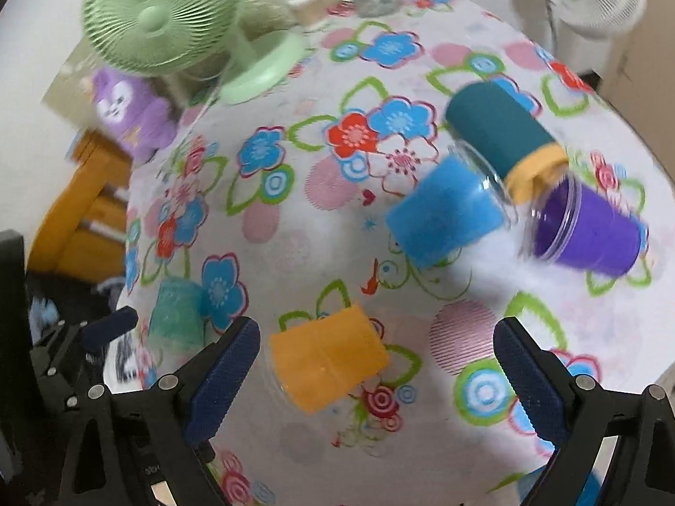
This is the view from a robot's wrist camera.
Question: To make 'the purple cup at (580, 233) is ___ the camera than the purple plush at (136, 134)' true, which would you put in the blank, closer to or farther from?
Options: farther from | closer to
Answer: closer to

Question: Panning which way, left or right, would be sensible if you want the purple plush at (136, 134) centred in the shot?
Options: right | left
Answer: left

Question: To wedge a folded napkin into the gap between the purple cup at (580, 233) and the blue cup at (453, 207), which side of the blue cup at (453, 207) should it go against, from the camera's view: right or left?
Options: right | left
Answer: right

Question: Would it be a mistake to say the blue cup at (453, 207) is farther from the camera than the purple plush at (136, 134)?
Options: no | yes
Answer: yes

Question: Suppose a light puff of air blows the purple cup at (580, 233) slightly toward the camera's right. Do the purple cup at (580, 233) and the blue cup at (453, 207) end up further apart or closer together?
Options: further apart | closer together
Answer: further apart

